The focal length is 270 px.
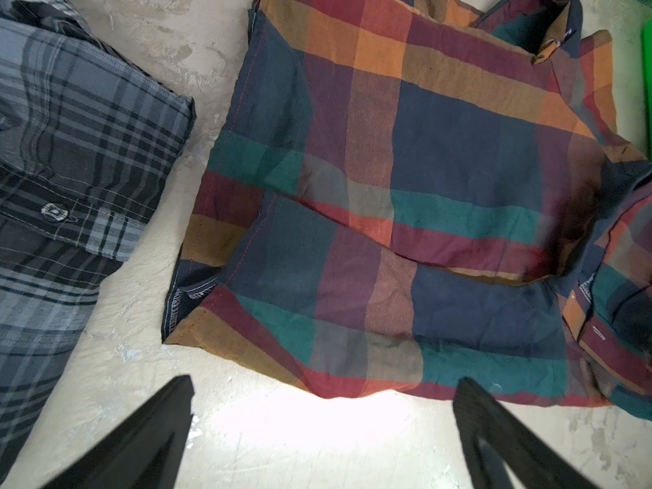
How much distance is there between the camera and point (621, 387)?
1.008 ft

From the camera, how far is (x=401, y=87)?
27.9 centimetres

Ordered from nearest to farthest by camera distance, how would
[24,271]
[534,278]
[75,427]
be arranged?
[24,271], [75,427], [534,278]

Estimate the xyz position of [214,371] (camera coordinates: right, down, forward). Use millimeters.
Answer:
(-90, 95, 221)

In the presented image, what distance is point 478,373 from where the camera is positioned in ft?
0.820

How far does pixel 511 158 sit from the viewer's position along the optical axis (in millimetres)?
315

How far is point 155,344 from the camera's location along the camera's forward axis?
20.9 centimetres

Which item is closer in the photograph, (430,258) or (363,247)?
(363,247)

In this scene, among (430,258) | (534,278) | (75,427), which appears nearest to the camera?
(75,427)

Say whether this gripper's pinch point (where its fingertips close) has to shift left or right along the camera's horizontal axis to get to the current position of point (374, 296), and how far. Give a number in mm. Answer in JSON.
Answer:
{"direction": "right", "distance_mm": 44}

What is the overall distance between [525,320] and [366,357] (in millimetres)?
188

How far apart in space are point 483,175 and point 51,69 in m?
0.366

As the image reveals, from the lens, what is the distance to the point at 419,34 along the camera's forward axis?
27.4 cm

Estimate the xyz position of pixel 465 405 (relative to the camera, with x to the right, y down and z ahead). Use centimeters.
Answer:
(4.8, 5.2, 9.7)

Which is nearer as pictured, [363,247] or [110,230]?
[110,230]

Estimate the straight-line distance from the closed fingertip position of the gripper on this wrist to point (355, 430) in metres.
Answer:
0.193

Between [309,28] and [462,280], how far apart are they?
0.890 ft

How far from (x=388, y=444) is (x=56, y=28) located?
0.383m

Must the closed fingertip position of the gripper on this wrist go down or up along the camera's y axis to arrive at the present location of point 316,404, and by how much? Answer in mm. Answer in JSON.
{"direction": "down", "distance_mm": 83}

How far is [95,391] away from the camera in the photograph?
0.646 ft

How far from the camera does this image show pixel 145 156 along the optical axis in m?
0.181

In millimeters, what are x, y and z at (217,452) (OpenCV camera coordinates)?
(-85, 152, 218)

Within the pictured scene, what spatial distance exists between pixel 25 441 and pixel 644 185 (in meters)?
0.576

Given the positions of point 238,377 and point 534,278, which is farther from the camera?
point 534,278

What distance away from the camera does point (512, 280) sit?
30.9cm

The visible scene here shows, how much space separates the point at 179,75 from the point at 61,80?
91 mm

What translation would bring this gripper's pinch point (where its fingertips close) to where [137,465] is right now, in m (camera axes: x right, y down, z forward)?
(-0.042, 0.001, -0.030)
